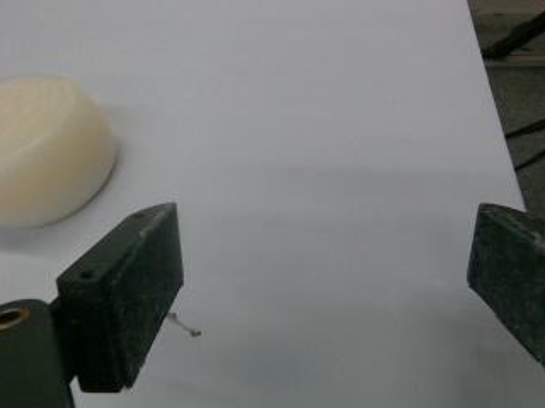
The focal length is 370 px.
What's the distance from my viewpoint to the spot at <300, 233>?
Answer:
It's 13.3 cm away.
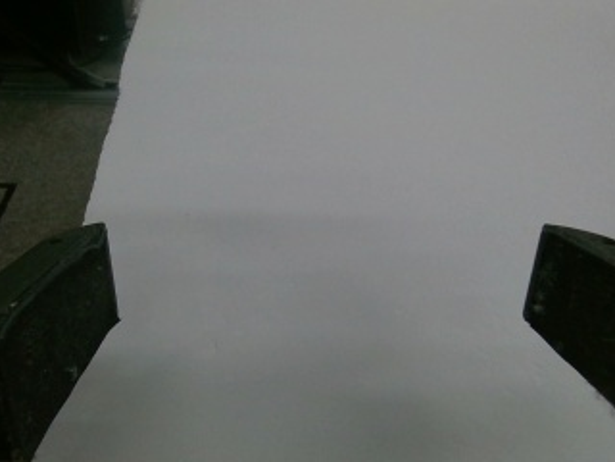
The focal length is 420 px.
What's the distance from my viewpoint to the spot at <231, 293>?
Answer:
It's 14.5 cm away.
